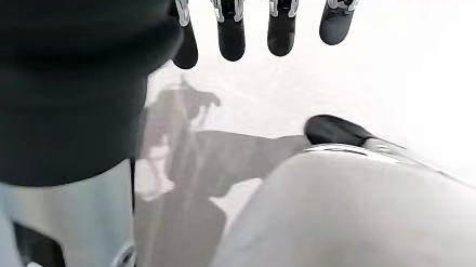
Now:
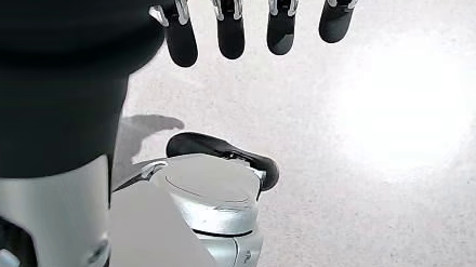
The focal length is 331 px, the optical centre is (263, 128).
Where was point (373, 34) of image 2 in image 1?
out of view
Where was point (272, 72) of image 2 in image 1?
[416, 62]
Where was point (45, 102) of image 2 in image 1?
on the gripper
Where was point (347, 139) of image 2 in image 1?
out of view
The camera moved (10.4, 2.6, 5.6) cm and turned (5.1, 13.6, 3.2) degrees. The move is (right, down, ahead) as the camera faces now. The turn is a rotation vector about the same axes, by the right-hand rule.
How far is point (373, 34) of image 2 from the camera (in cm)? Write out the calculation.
Match in image 1: out of view, so can't triangulate
Estimated depth ≈ 58.4 cm
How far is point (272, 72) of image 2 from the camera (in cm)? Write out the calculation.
Match in image 1: (416, 62)
Lens distortion: small
Corrected for the turn = (416, 62) rotated by (-5.1, -13.6, -3.2) degrees = (324, 90)
Parallax in x = 324 - 272 = 52 px
Pixels from centre = 324 - 263 = 61 px
Depth = (focal length · move right - pixels from centre · move ahead) / parallax = (331 · 10.4 - 61 · 5.6) / 52 = (3442.4 - 341.6) / 52 = 3100.8 / 52 = 59.6 cm
